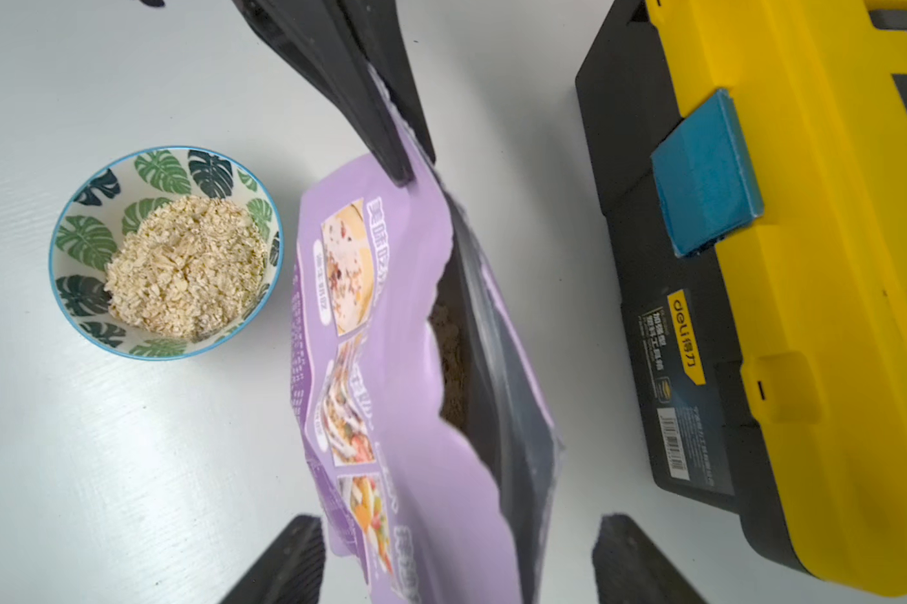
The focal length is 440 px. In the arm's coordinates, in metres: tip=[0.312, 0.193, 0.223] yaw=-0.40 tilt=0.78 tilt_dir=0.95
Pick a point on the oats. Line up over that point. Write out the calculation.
Oats: at (186, 267)
Spot straight below the gripper: (461, 537)
Offset right in the image ≈ -0.135 m
Offset up in the image ≈ 0.108 m
Image right, in the arm's axes = (cos(yaw), sin(yaw)) = (cos(-0.40), sin(-0.40)) = (0.921, -0.389)
Image up, in the arm's axes = (-sin(yaw), cos(yaw)) = (0.389, 0.921)
Move = offset right * image right + offset up * image up = -0.135 * (0.921, -0.389) + 0.108 * (0.389, 0.921) = (-0.082, 0.152) m
Goal = tip + move = (0.312, 0.193) + (-0.082, 0.152) = (0.230, 0.345) m
Distance to move = sqrt((-0.082)^2 + 0.152^2) = 0.173 m
Already lined up (within 0.02 m)? 0.173 >= 0.02, so no
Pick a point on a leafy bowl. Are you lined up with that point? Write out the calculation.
Leafy bowl: at (84, 236)
Spot straight below the gripper: (461, 537)
Offset right in the image ≈ -0.190 m
Offset up in the image ≈ 0.121 m
Image right, in the arm's axes = (cos(yaw), sin(yaw)) = (cos(-0.40), sin(-0.40)) = (0.921, -0.389)
Image up, in the arm's axes = (-sin(yaw), cos(yaw)) = (0.389, 0.921)
Move = offset right * image right + offset up * image up = -0.190 * (0.921, -0.389) + 0.121 * (0.389, 0.921) = (-0.128, 0.185) m
Goal = tip + move = (0.312, 0.193) + (-0.128, 0.185) = (0.184, 0.378) m
Distance to move = sqrt((-0.128)^2 + 0.185^2) = 0.225 m
Lined up (within 0.02 m)? 0.225 >= 0.02, so no
